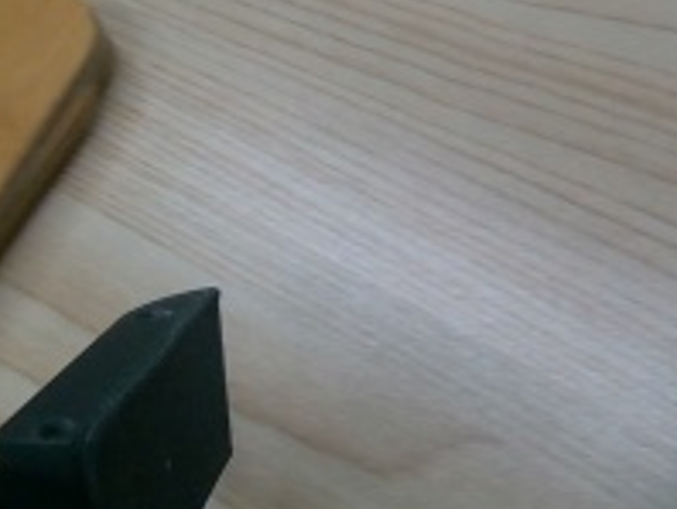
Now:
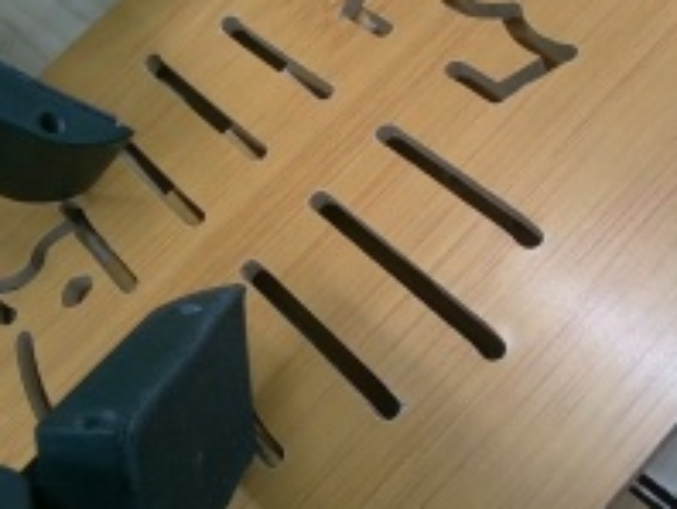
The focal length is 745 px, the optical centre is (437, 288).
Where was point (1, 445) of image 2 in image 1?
out of view
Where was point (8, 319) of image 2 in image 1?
out of view
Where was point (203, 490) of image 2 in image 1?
on the gripper
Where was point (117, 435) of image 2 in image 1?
on the gripper
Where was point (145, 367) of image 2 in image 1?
on the gripper
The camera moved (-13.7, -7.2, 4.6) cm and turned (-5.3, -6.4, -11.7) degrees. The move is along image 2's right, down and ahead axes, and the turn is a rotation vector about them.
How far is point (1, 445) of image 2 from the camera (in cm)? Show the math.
Match in image 1: out of view, so can't triangulate
Estimated depth: about 10.8 cm
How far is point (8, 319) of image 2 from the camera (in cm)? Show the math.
Match in image 1: out of view, so can't triangulate
Estimated depth: about 12.5 cm
